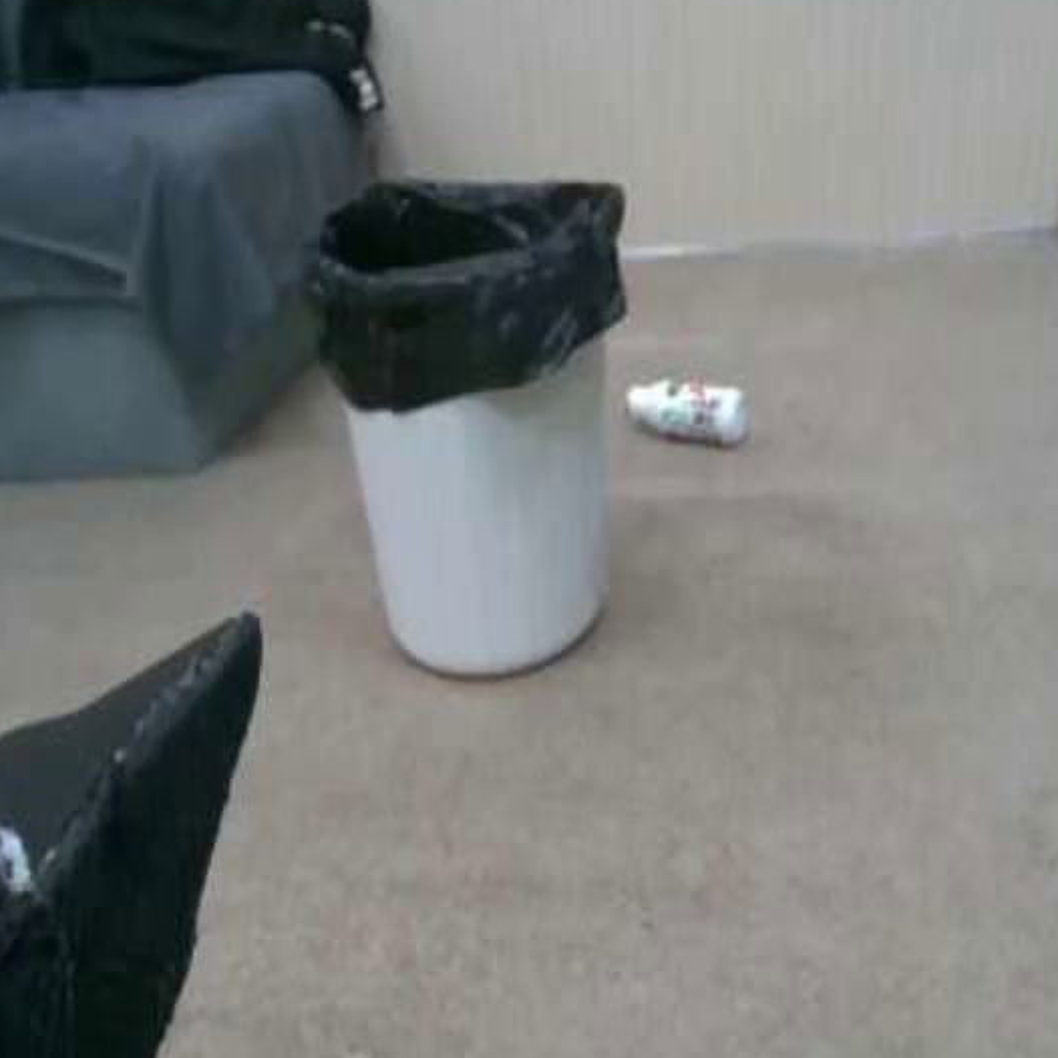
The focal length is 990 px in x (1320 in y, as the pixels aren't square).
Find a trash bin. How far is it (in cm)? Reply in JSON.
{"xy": [471, 300], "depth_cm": 67.2}
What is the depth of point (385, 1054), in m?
0.543
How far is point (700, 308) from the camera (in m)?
1.469
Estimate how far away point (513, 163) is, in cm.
171.8
